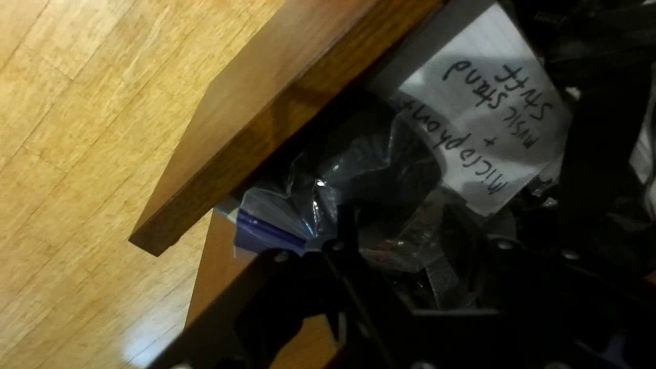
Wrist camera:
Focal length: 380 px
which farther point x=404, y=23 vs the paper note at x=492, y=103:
the paper note at x=492, y=103
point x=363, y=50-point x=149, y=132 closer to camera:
point x=363, y=50
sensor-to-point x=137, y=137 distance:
113.4 cm
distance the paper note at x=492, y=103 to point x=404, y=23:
9.3 cm
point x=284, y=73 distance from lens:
15.2 cm
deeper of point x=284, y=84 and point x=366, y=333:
point x=284, y=84
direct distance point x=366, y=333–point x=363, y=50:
9.3 cm
